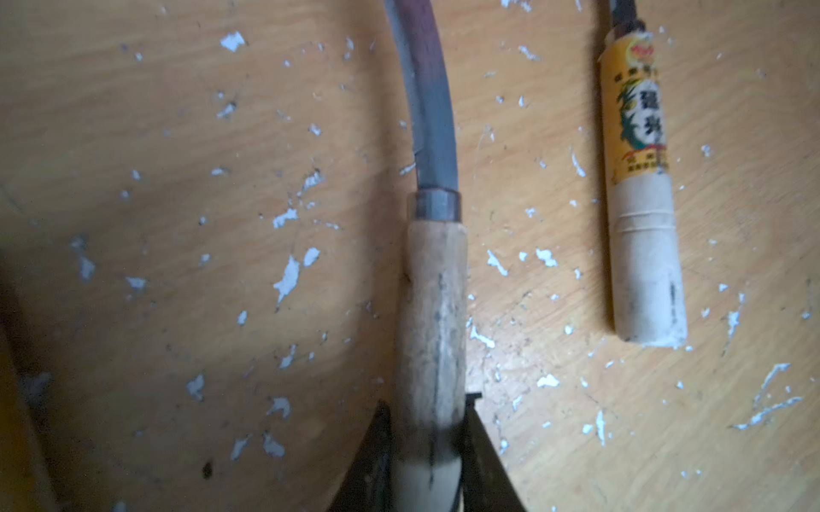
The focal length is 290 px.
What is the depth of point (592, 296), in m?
0.132
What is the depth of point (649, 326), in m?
0.113
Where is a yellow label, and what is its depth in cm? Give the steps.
Pixel: (630, 91)
Opposite edges: (627, 34), (637, 175)
Size in the image = √((637 − 627)² + (175 − 34)²) = 141 px
Real size ≈ 6.1 cm
Distance = focal length × real size ÷ size in the image = 290 × 6.1 ÷ 141 = 12.5 cm
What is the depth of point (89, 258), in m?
0.086
